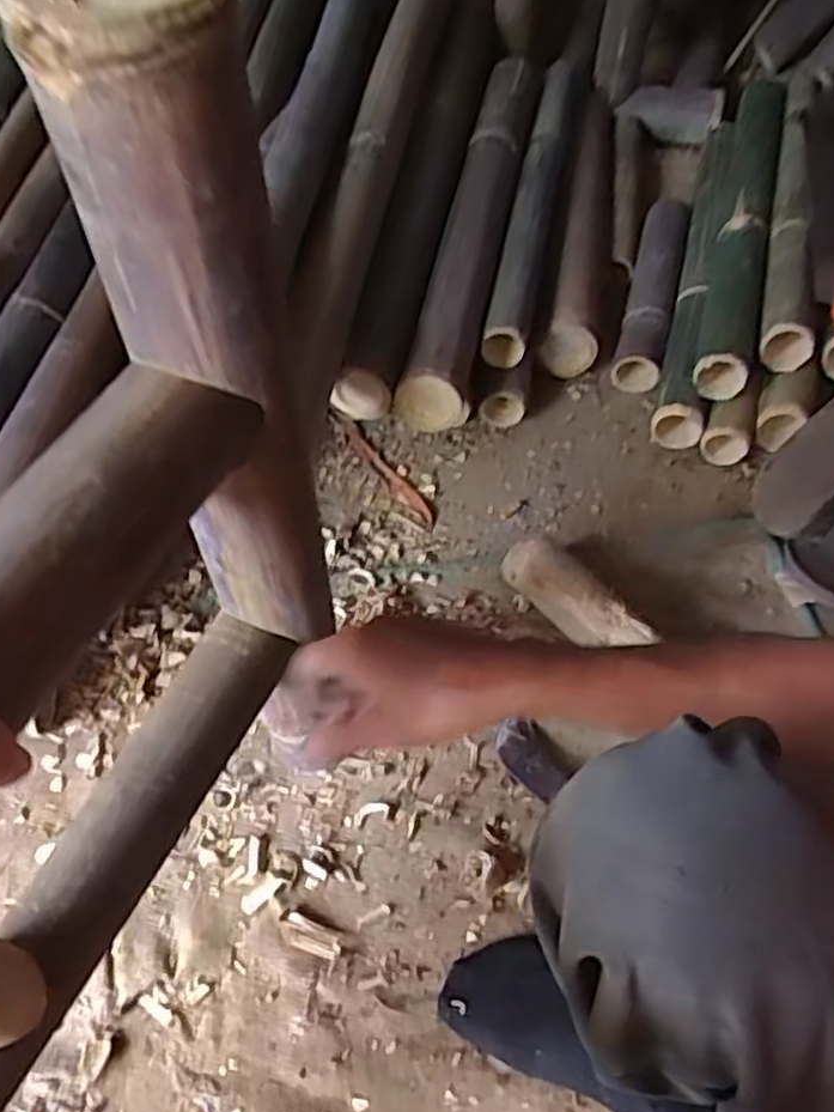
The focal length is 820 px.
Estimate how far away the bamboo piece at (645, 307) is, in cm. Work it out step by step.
Endpoints: (673, 198), (629, 394)
Physical size: about 27.4 cm
Apparent size = sqrt((673 - 629)^2 + (394 - 198)^2) = 201 px
Depth = focal length * physical size / apparent size = 820 * 27.4 / 201 = 111.8 cm
